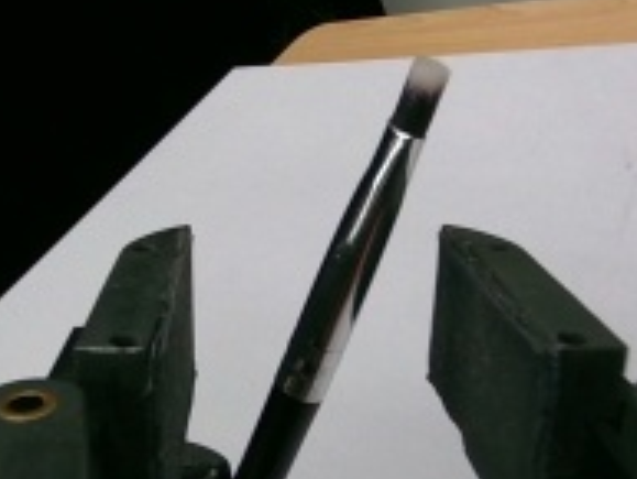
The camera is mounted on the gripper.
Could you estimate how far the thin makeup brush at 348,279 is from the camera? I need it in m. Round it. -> 0.09 m.
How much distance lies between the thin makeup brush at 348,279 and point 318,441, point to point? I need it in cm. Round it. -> 20 cm.
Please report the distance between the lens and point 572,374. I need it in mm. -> 73 mm.
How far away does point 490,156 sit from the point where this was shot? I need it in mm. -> 373 mm.
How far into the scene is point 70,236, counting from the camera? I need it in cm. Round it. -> 51 cm.
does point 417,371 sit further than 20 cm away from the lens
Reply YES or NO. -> YES.
